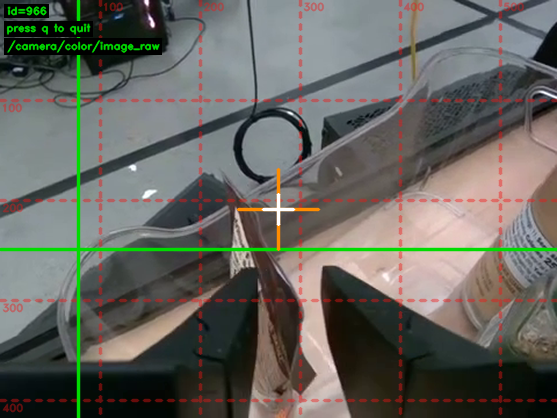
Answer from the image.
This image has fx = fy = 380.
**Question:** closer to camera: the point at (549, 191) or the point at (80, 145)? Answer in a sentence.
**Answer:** Of the point at (549, 191) and the point at (80, 145), the shallower in depth is the point at (549, 191).

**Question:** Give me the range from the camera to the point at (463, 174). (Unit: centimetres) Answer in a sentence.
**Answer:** From the lens, the point at (463, 174) is about 30 cm away.

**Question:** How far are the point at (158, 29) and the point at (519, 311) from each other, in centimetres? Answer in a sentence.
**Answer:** Between the point at (158, 29) and the point at (519, 311), the distance is 219 cm.

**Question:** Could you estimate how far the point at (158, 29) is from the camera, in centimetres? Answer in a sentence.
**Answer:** In this image, the depth of the point at (158, 29) is roughly 196 cm.

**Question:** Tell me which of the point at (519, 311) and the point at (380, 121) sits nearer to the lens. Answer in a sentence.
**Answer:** Of the point at (380, 121) and the point at (519, 311), the one nearer the lens is the point at (519, 311).

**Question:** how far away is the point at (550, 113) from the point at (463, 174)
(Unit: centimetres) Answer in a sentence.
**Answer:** The point at (550, 113) lies at a distance from the point at (463, 174) of about 12 cm.

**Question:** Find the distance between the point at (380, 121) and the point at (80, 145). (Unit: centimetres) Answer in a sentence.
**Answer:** A straight line from the point at (380, 121) to the point at (80, 145) would be 162 cm long.

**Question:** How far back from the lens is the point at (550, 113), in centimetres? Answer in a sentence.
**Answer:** The camera sees the point at (550, 113) at a depth of 35 cm.

